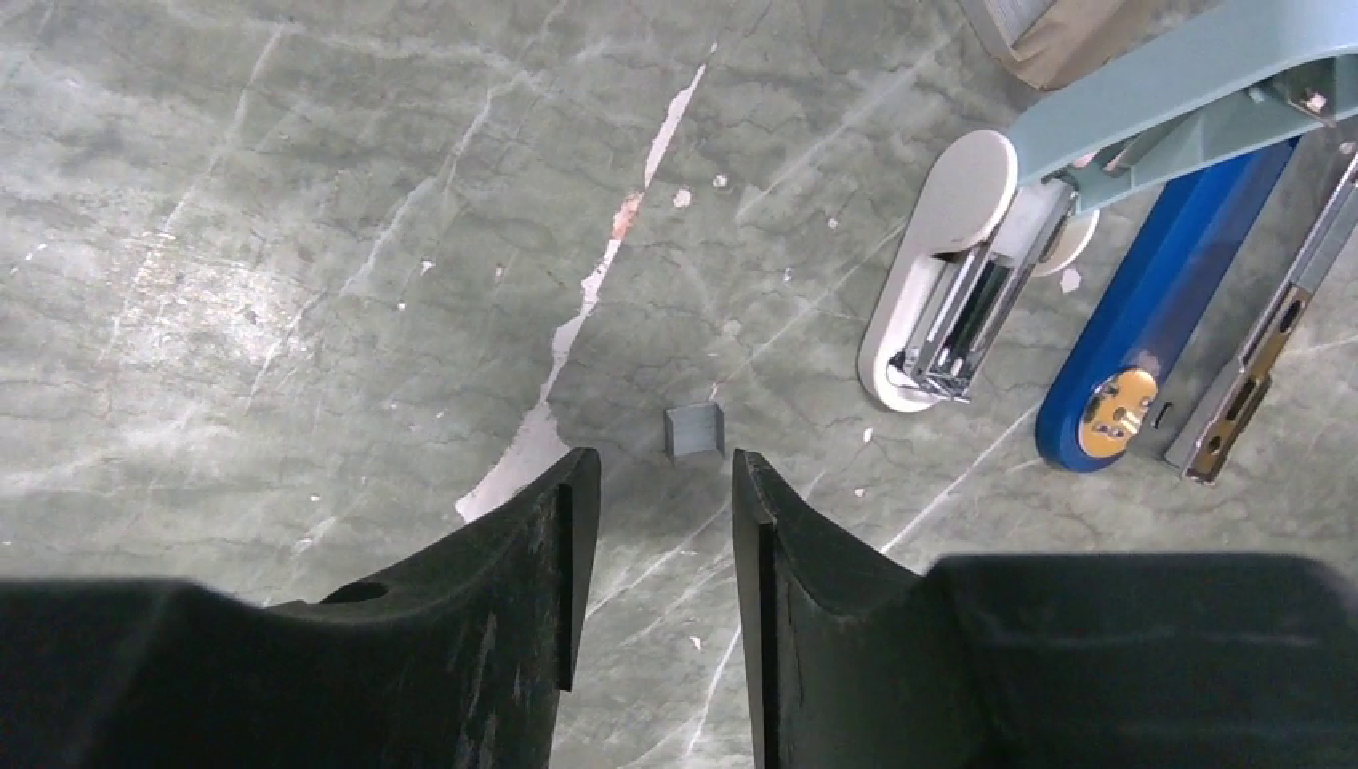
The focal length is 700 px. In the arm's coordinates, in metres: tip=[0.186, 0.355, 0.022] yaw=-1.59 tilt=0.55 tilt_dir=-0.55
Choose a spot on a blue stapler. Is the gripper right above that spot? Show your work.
Blue stapler: at (1232, 84)
Where the gripper would land: (647, 435)
Error right in the picture ≈ 0.080 m
Error up in the picture ≈ 0.077 m
Picture right, in the arm's axes = (cos(yaw), sin(yaw)) = (cos(-1.59), sin(-1.59)) = (-0.019, -1.000)
Picture up, in the arm's axes = (-sin(yaw), cos(yaw)) = (1.000, -0.019)
Move = error right × picture right + error up × picture up = 0.080 × (-0.019, -1.000) + 0.077 × (1.000, -0.019) = (0.075, -0.081) m
Goal = tip + move = (0.186, 0.355) + (0.075, -0.081) = (0.261, 0.274) m
Distance to move = √(0.075² + (-0.081)²) = 0.110 m
Lined up (within 0.02 m)? 0.110 ≥ 0.02, so no
